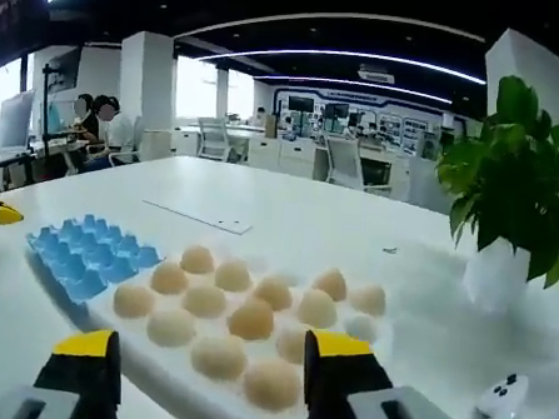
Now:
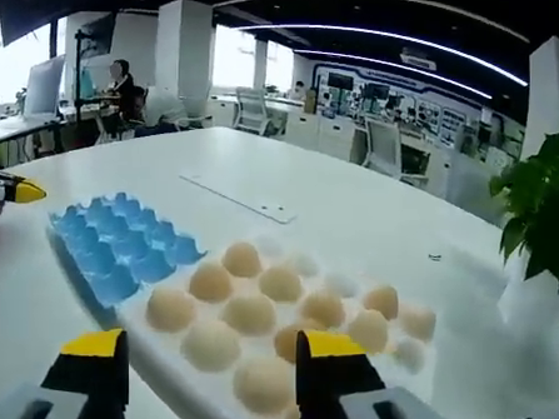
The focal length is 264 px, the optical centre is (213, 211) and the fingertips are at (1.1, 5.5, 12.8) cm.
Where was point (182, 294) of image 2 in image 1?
[143, 289]
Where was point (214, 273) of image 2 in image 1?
[172, 272]
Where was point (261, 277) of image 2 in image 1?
[215, 273]
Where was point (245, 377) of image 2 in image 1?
[202, 350]
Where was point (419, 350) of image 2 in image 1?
[372, 324]
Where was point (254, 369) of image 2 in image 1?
[210, 344]
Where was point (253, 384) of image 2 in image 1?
[210, 356]
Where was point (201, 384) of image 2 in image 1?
[161, 357]
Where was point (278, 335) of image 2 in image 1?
[230, 317]
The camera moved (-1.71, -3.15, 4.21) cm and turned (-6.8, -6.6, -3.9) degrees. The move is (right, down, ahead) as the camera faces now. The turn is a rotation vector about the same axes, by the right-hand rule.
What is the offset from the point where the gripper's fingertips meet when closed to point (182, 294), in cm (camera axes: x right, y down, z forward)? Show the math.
Match in image 1: (143, 289)
Lens distortion: small
Corrected for the turn = (143, 289) rotated by (6.8, 6.6, 3.9) degrees = (172, 251)
Disparity in y = 251 - 294 = -43 px
Pixels from centre = 251 - 211 = 40 px
Depth = (focal length · move down - pixels from centre · move ahead) / disparity = (264 · (-3.15) - 40 · 4.21) / (-43) = (-831.6 - 168.4) / (-43) = -1000 / (-43) = 23.3 cm
Right of the camera ≈ -2.8 cm
Down from the camera ≈ 7.6 cm
Offset = (right, down, depth) - fingertips = (-2.8, 7.6, 23.3) - (1.1, 5.5, 12.8) = (-3.9, 2.1, 10.5) cm
Between the fingers? no
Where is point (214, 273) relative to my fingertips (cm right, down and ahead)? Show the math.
Match in image 1: (172, 272)
Lens distortion: small
Corrected for the turn = (172, 272) rotated by (6.8, 6.6, 3.9) degrees = (200, 237)
Disparity in y = 237 - 273 = -36 px
Pixels from centre = 237 - 211 = 26 px
Depth = (focal length · move down - pixels from centre · move ahead) / disparity = (264 · (-3.15) - 26 · 4.21) / (-36) = (-831.6 - 109.46) / (-36) = -941.06 / (-36) = 26.1 cm
Right of the camera = (x - centre x) · depth / focal length = (214 - 213) · 26.1 / 264 = 0.1 cm
Down from the camera = (y - centre y) · depth / focal length = (273 - 211) · 26.1 / 264 = 6.1 cm
Offset = (right, down, depth) - fingertips = (0.1, 6.1, 26.1) - (1.1, 5.5, 12.8) = (-1.0, 0.6, 13.3) cm
Between the fingers? no
